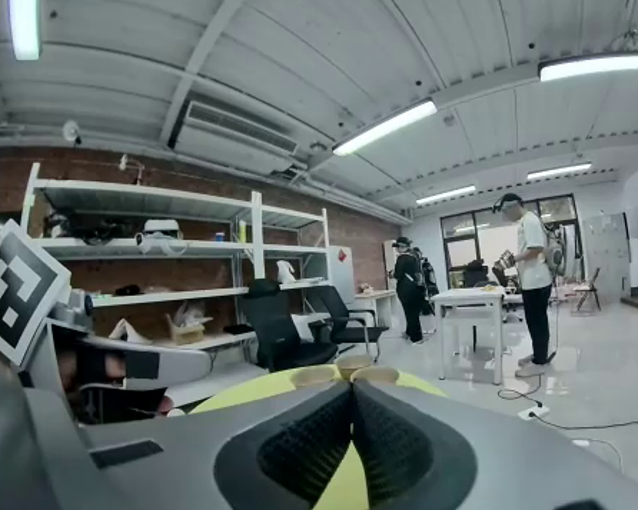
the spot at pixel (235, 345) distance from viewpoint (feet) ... 8.2
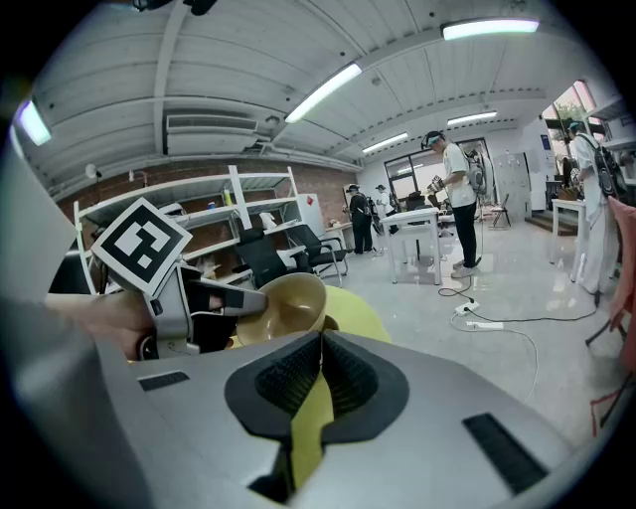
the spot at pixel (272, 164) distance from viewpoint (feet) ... 9.5
